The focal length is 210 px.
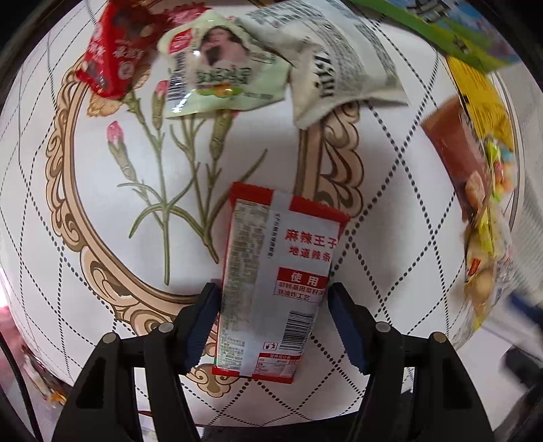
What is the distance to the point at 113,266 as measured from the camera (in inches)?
5.33

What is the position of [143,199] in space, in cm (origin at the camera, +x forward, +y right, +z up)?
(13.1, -9.5, 2.3)

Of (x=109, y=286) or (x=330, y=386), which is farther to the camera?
(x=330, y=386)

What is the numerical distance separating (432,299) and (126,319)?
0.328 meters

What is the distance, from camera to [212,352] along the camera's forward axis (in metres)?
0.157

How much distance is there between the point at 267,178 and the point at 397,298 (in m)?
0.172

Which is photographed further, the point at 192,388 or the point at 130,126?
the point at 192,388

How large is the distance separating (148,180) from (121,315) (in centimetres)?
12.3

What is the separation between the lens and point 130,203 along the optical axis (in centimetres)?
13.0

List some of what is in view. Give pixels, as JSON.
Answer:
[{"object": "red-and-silver snack packet", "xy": [277, 272]}]

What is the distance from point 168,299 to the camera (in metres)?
0.145

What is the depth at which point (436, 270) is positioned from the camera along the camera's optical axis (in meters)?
0.180

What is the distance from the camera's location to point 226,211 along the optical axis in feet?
0.464

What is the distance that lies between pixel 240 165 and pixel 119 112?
0.370 feet

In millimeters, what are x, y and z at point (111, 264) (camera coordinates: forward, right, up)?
(135, -136, -28)

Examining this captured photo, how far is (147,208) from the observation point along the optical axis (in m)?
0.133

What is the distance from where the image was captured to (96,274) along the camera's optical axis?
13.2 cm

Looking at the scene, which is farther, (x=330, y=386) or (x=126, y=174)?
(x=330, y=386)
